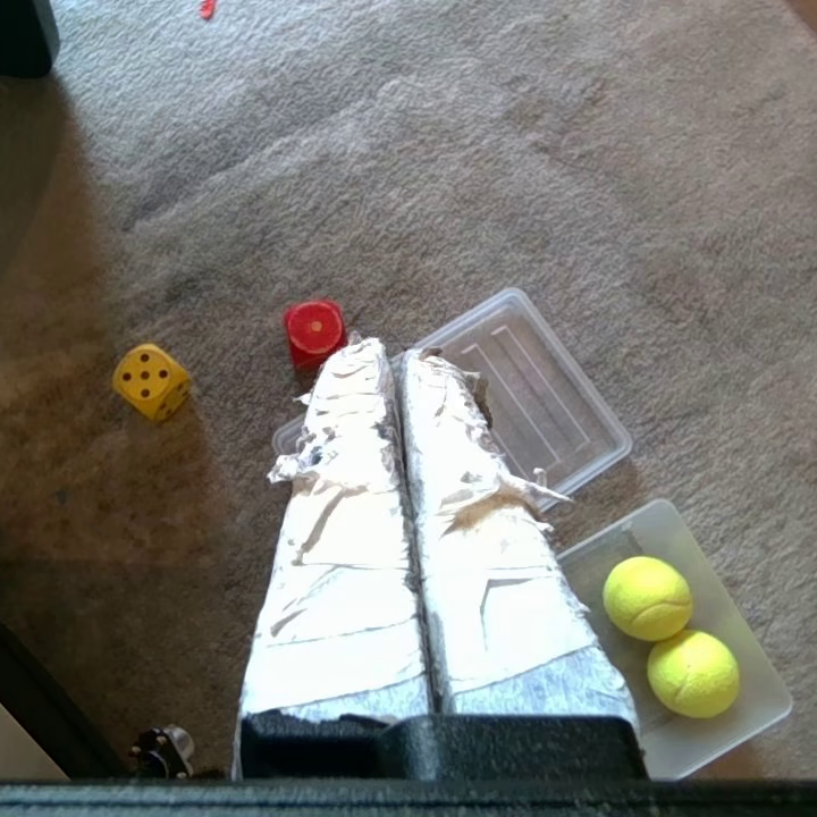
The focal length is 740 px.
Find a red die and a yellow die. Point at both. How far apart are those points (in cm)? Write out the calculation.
Red die: pixel (316, 331), depth ≈ 62.6 cm
Yellow die: pixel (152, 382), depth ≈ 61.4 cm
Difference across the image ≈ 14.3 cm
Depth difference = 62.6 − 61.4 = 1.2 cm
Total distance = √(difference across the image² + depth difference²) = √(14.3² + 1.2²) = 14.4 cm
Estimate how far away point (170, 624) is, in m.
0.62
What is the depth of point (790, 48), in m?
0.75
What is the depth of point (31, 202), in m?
0.71
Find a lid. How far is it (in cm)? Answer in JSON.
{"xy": [556, 397], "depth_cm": 65.7}
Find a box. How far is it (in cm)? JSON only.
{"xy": [748, 704], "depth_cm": 55.6}
